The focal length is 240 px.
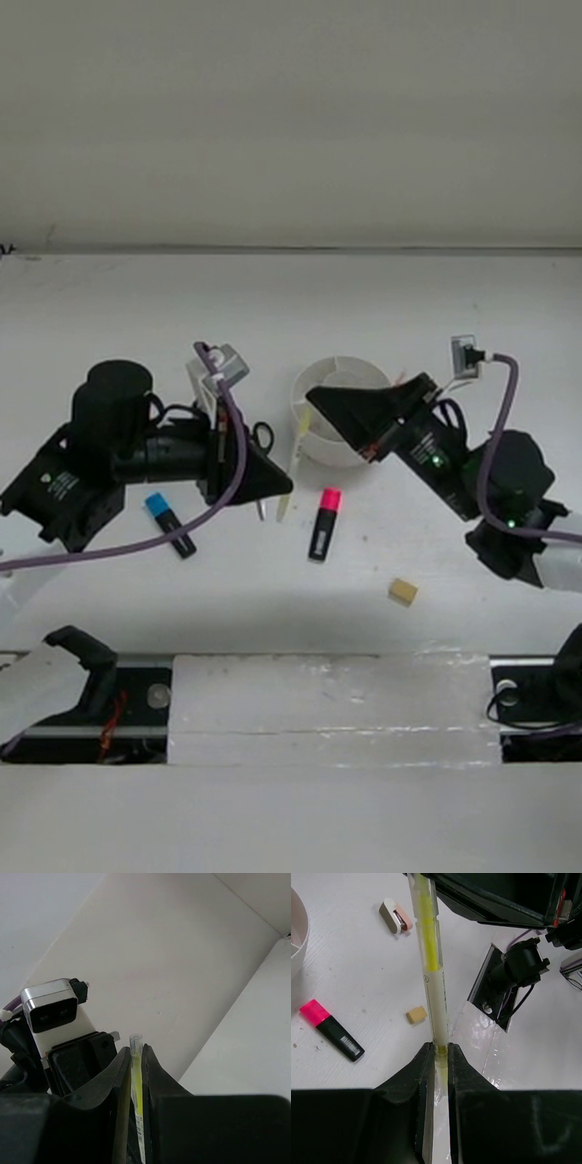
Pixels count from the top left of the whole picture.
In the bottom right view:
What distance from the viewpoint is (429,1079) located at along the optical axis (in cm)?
9.2

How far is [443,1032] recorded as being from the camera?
133mm

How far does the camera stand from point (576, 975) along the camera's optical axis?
0.83 m

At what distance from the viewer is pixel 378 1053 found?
385 mm

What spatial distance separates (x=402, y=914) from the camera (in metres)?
0.46

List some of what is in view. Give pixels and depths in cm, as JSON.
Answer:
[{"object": "thin yellow pen", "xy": [430, 964], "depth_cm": 10.0}, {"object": "small pink-and-tan eraser", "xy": [395, 916], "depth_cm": 45.0}]

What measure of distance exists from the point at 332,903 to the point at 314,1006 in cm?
19.6

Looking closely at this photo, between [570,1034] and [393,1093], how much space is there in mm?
762

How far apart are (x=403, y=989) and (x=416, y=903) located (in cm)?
35.5

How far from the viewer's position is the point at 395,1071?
0.39 meters

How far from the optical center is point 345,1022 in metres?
0.37

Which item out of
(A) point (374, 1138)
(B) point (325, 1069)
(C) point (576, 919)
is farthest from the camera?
(B) point (325, 1069)

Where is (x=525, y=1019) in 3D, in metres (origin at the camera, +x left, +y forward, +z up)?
(-0.234, 0.605, -0.002)

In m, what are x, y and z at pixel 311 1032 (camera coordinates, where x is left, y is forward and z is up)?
(0.176, 0.345, -0.019)

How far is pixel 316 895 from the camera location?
1.335 feet

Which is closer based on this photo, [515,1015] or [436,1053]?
[436,1053]

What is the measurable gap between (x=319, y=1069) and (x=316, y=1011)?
0.266 feet

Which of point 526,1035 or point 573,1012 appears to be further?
point 573,1012
